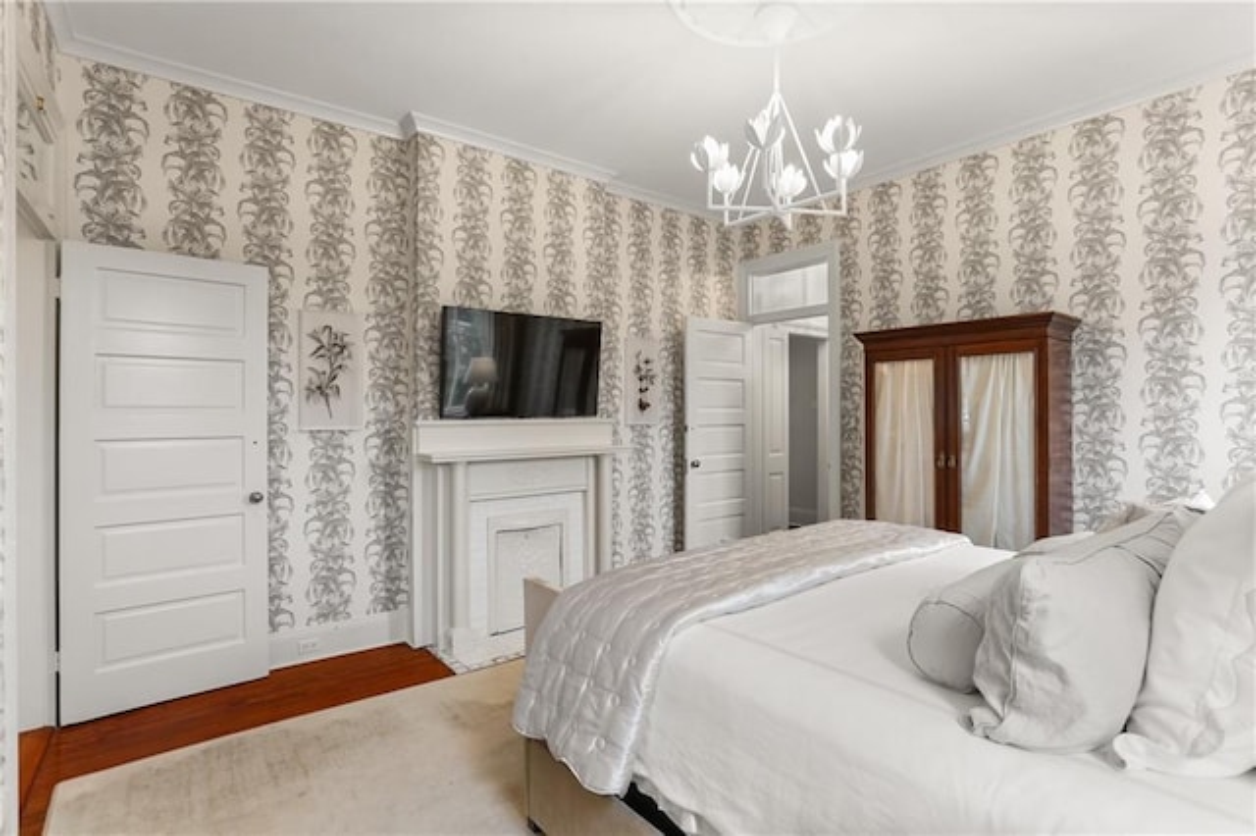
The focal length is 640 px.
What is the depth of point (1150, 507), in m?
1.949
